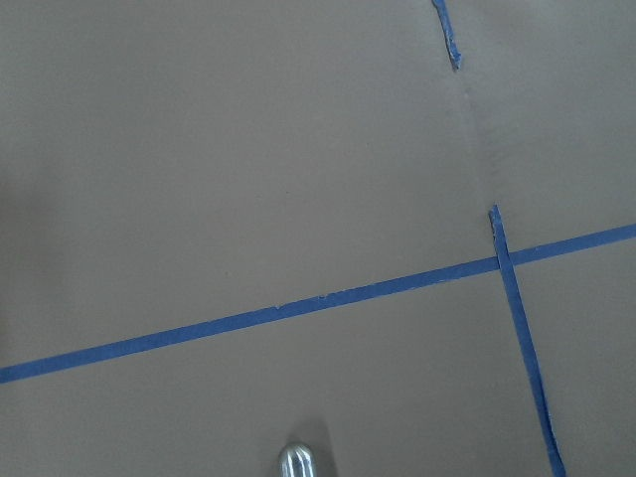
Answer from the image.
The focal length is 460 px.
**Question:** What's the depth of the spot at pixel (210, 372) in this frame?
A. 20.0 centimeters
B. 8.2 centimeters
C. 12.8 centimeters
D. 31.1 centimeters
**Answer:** D

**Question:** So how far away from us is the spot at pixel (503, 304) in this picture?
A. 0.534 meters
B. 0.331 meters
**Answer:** B

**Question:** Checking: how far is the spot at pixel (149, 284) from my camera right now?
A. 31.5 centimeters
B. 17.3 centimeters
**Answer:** A

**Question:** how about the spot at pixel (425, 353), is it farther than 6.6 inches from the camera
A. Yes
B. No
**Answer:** A

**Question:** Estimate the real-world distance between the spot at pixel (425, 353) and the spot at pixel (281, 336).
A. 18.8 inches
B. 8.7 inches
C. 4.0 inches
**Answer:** C

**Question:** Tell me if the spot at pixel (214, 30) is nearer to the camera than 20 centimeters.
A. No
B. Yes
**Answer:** A

